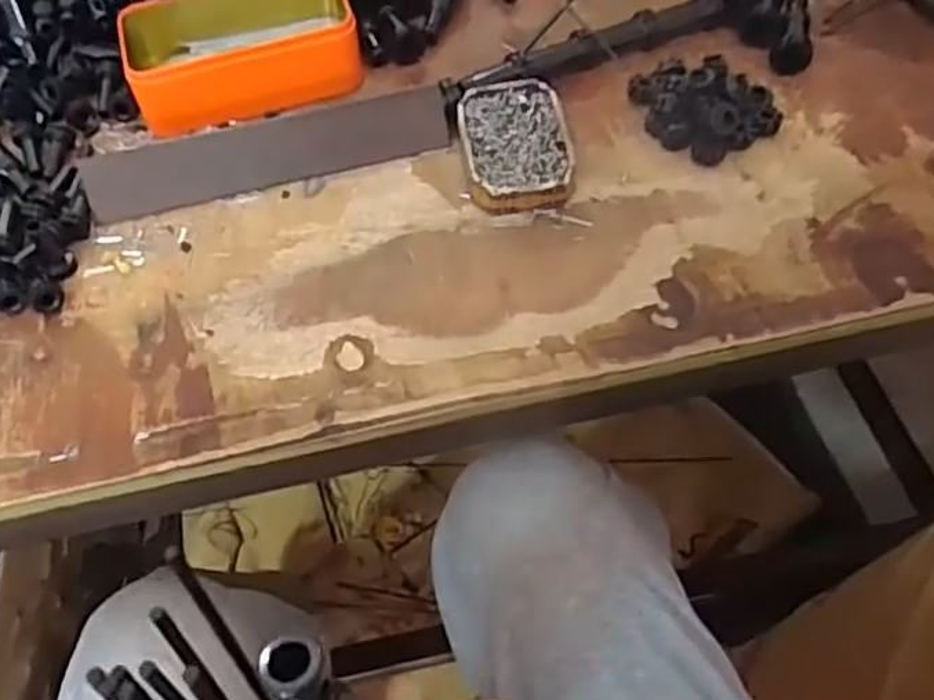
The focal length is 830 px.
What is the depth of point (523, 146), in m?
0.478
